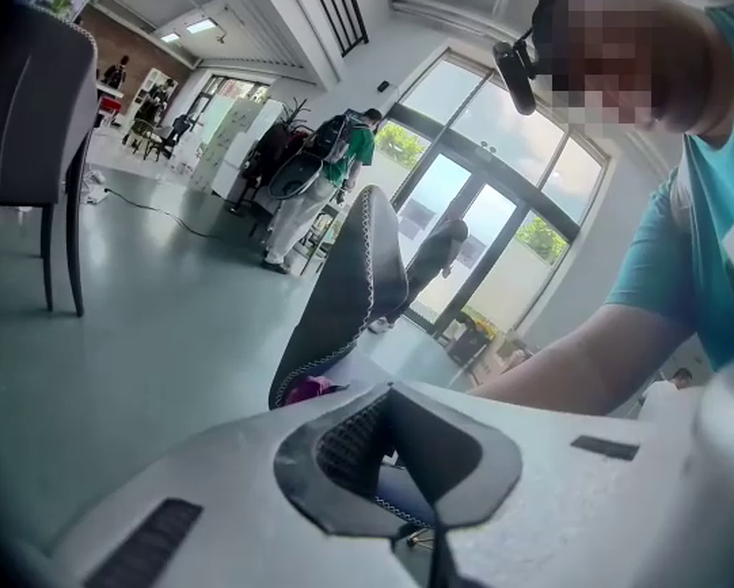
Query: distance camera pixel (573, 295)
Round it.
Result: ~82 inches
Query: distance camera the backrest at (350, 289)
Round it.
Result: ~9 inches
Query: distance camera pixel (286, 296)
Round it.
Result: ~65 inches
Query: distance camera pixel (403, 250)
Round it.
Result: ~114 inches
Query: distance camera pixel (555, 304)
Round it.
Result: ~86 inches
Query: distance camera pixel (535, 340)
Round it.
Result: ~91 inches
